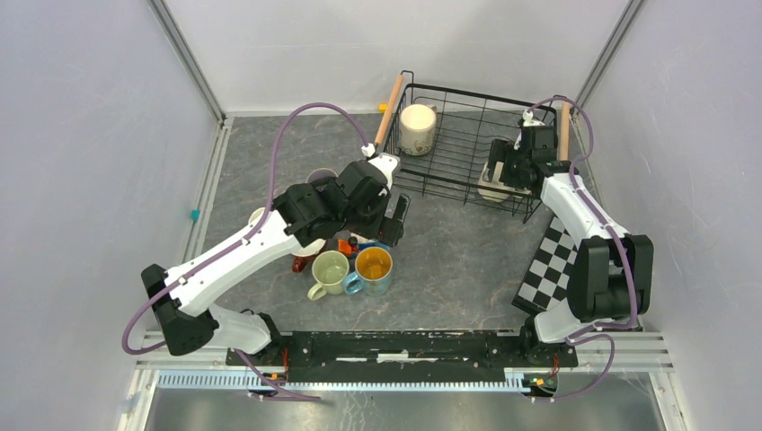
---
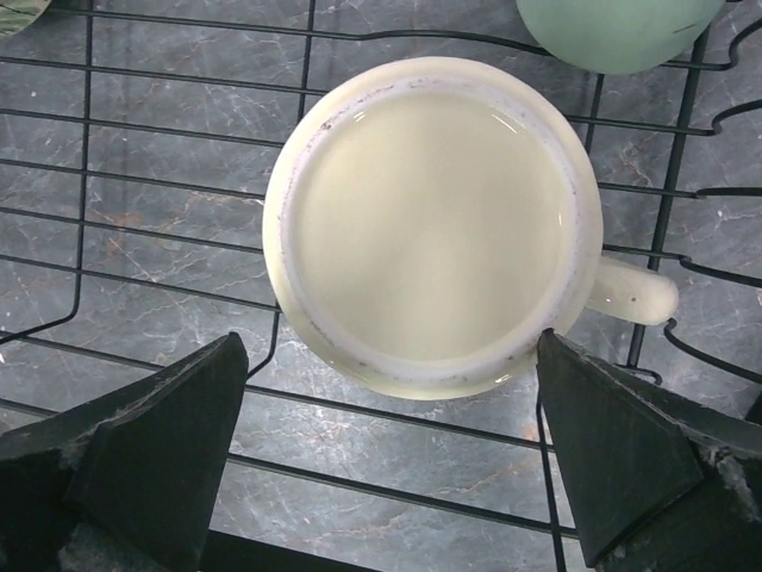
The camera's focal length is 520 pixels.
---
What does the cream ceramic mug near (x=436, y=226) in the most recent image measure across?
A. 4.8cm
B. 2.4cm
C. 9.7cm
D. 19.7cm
C. 9.7cm
